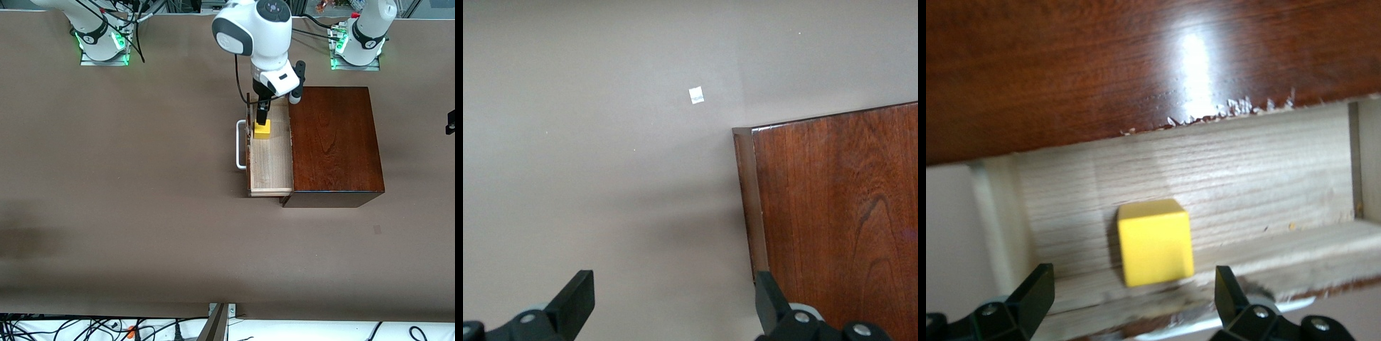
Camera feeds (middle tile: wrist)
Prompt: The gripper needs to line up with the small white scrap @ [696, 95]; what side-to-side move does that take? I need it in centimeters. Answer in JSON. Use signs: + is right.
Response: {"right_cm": 1.7}

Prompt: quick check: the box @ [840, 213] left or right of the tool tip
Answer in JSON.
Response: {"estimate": "right"}

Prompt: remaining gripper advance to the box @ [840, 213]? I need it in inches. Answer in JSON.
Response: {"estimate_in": 7.6}

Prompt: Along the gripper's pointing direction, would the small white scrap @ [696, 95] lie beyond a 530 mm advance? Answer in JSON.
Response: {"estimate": false}

